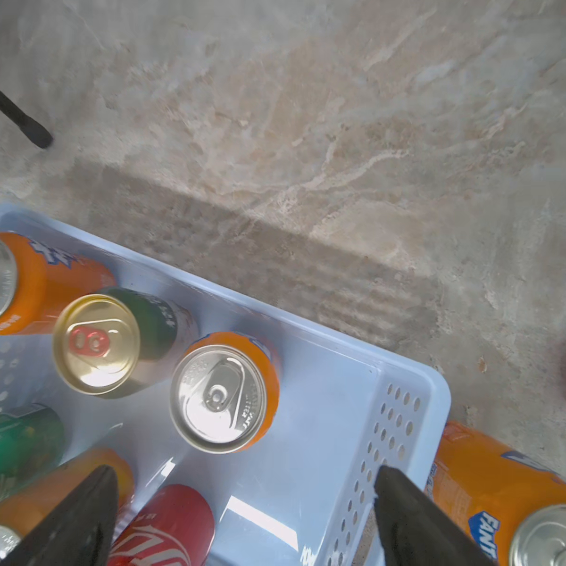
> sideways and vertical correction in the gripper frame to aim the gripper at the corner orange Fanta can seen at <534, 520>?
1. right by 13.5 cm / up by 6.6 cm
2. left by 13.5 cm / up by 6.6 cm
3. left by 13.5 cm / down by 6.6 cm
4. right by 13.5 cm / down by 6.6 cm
4. right by 13.5 cm / down by 6.6 cm
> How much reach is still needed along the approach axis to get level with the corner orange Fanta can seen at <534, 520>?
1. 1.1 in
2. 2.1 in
1. 1.1 in
